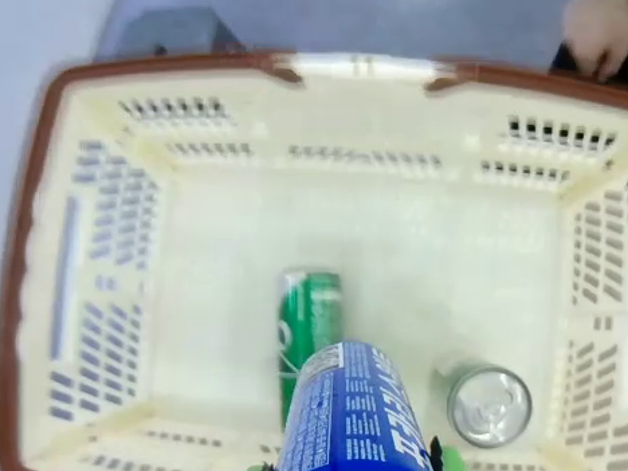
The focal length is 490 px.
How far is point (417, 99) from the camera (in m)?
0.26
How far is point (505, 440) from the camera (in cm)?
27.5
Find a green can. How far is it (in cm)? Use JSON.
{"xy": [310, 302], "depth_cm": 36.7}
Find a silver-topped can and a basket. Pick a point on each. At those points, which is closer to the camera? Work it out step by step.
Silver-topped can: at (487, 400), depth ≈ 27.8 cm
Basket: at (505, 215), depth ≈ 40.8 cm
Comparison: 27.8 < 40.8
Closer to the camera: silver-topped can
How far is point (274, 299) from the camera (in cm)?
42.0
